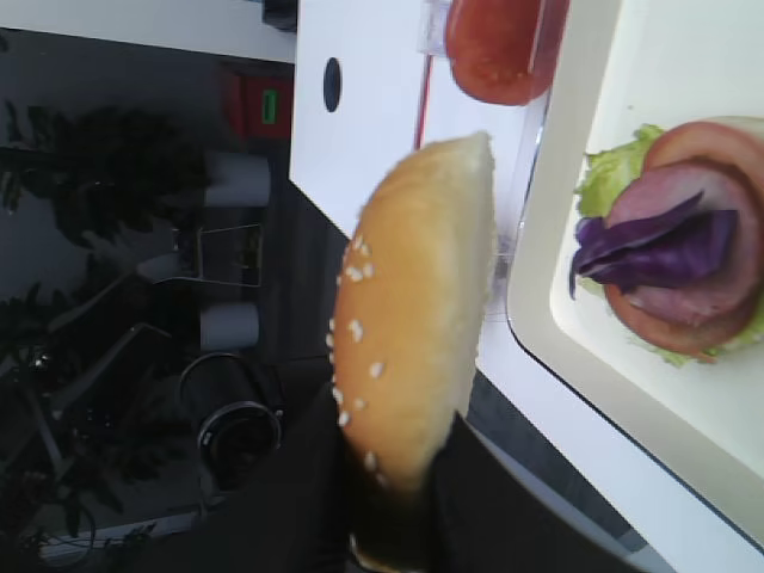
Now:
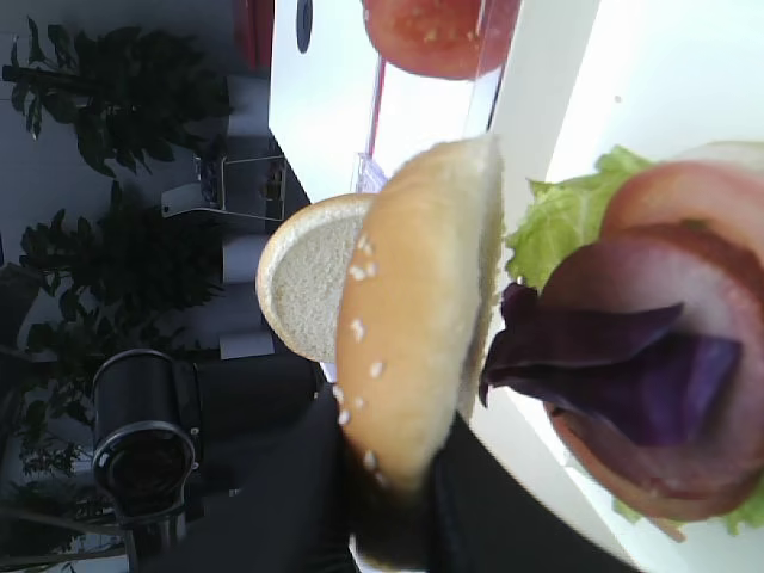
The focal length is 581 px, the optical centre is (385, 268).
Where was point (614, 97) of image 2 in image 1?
[627, 106]
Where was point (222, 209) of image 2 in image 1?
[199, 277]
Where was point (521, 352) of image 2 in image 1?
[601, 249]
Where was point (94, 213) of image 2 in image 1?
[70, 285]
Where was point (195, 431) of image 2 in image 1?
[279, 413]
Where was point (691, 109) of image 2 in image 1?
[683, 105]
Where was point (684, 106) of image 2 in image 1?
[678, 104]
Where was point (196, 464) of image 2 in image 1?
[277, 447]
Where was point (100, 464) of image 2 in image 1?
[205, 443]
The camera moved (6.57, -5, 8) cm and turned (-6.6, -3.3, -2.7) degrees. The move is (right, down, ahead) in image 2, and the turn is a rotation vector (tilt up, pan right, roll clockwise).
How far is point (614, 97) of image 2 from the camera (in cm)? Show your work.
Same point in image 1: (627, 106)
Lens distortion: small
With the camera's turn undone = (627, 106) rotated by (6.6, 3.3, 2.7) degrees = (688, 39)
Parallax in x = 688 - 614 = 74 px
Pixels from centre = 688 - 385 = 303 px
Depth = (focal length * move right - pixels from centre * move ahead) / parallax = (581 * 6.57 - 303 * 8) / 74 = (3817.17 - 2424) / 74 = 1393.17 / 74 = 18.8 cm
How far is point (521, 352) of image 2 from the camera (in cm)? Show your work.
Same point in image 1: (601, 249)
Lens distortion: small
With the camera's turn undone = (601, 249) rotated by (6.6, 3.3, 2.7) degrees = (645, 192)
Parallax in y = 192 - 352 = -160 px
Pixels from centre = 192 - 268 = -76 px
Depth = (focal length * move down - pixels from centre * move ahead) / parallax = (581 * (-5) - (-76) * 8) / (-160) = (-2905 - (-608)) / (-160) = -2297 / (-160) = 14.4 cm
